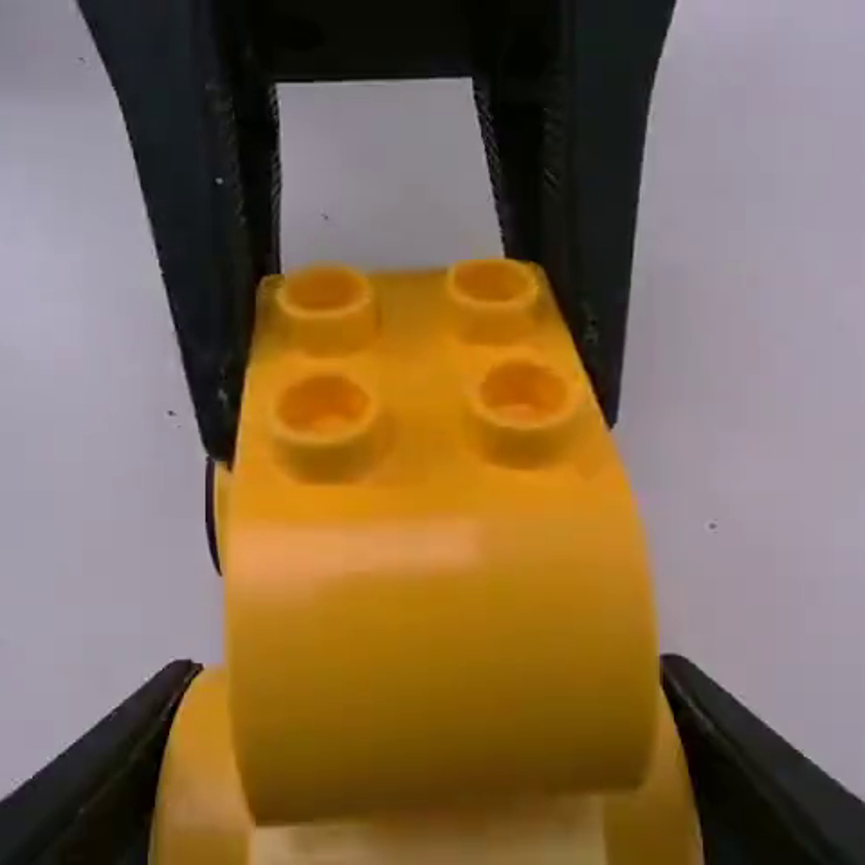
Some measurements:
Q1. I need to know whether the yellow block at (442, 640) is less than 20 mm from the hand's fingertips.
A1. no

